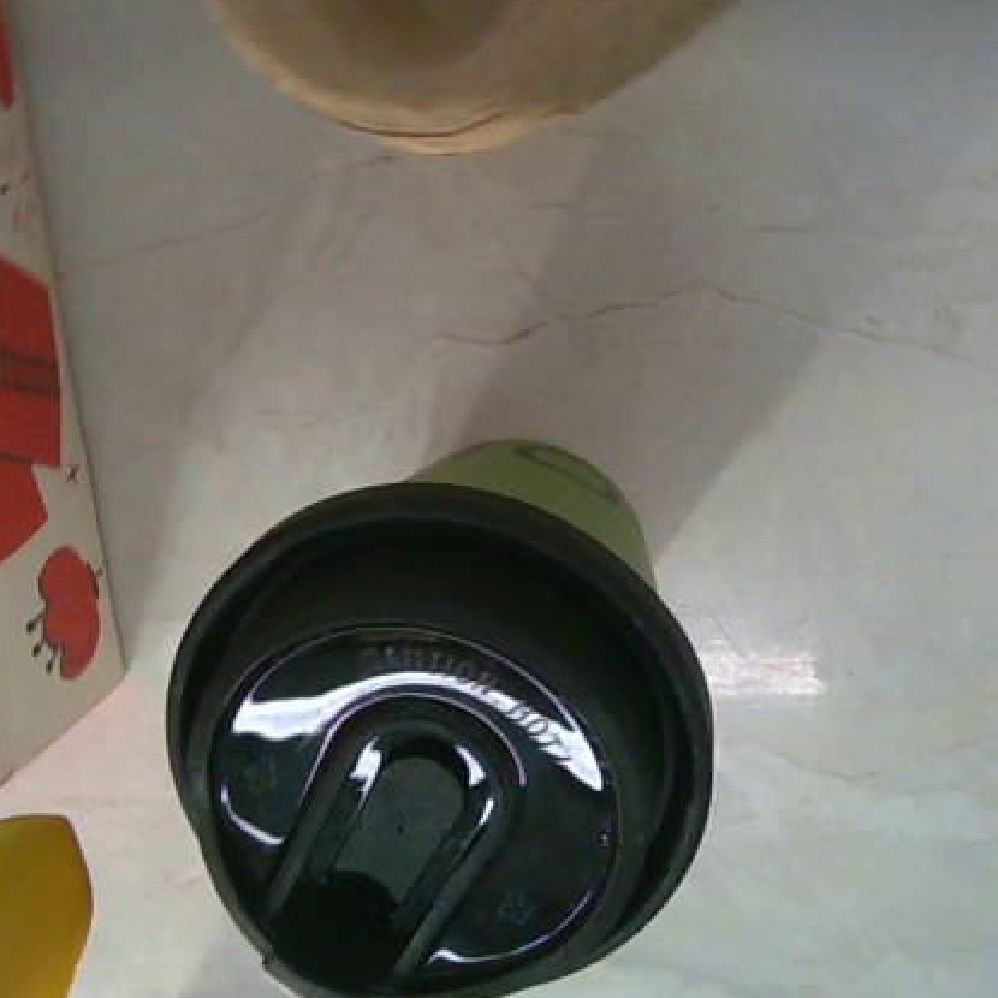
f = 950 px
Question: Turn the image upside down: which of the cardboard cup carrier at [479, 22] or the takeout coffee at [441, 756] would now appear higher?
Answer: the takeout coffee

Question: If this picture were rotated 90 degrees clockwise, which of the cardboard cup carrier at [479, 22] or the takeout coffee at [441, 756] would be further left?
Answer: the takeout coffee

